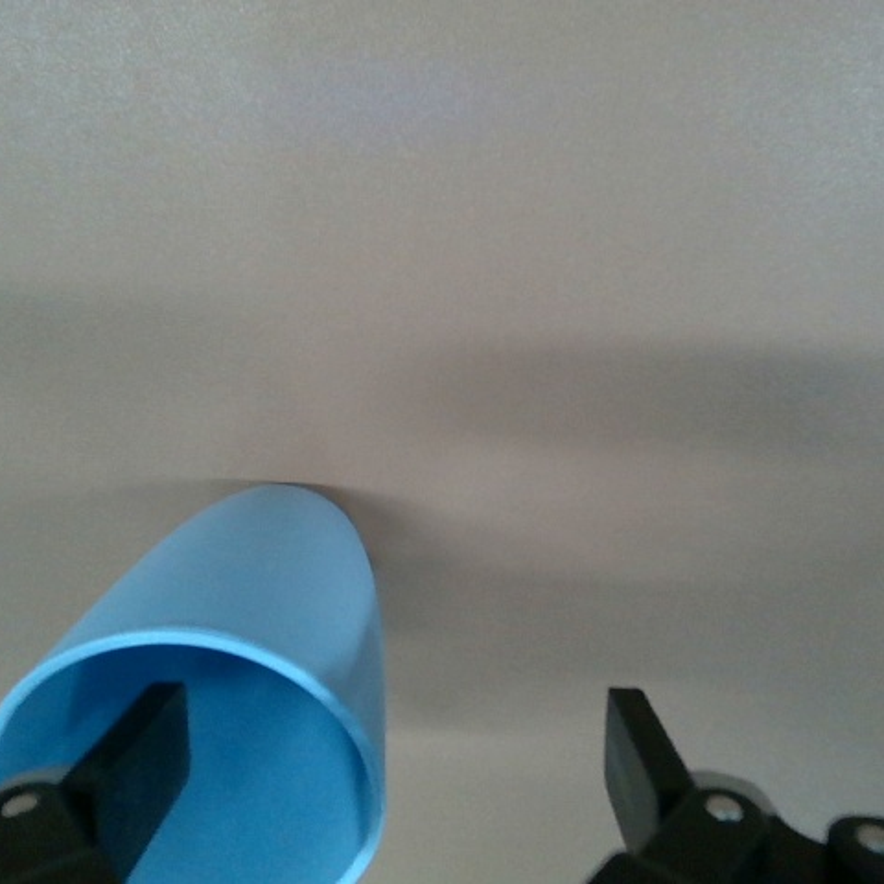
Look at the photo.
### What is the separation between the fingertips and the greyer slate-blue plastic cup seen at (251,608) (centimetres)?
4.5 centimetres

